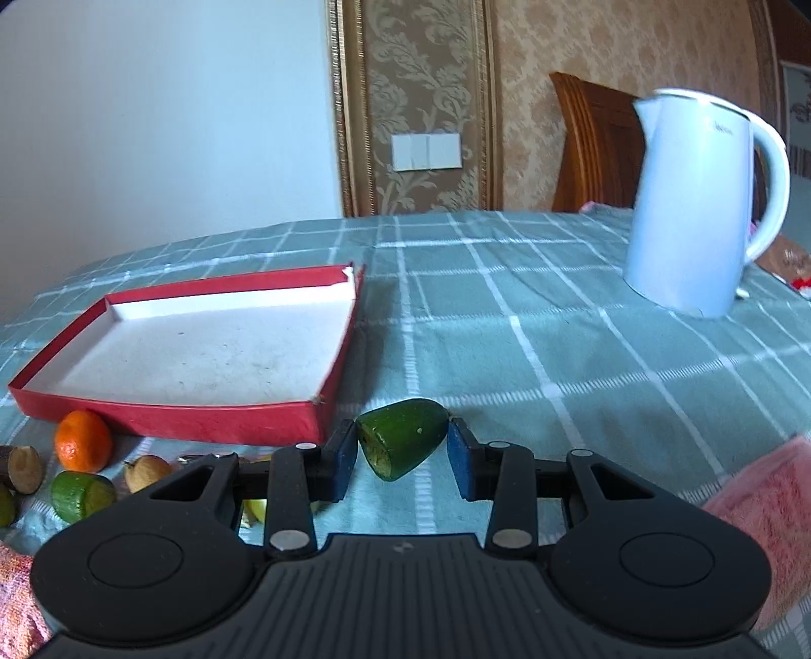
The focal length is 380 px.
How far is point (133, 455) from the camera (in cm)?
19.3
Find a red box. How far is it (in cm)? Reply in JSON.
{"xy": [241, 358], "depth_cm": 28.3}
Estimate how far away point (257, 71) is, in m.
0.689
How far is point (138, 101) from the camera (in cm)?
61.9
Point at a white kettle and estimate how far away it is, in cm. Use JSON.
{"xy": [691, 246], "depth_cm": 28.8}
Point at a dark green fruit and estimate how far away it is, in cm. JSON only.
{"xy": [401, 433], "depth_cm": 12.7}
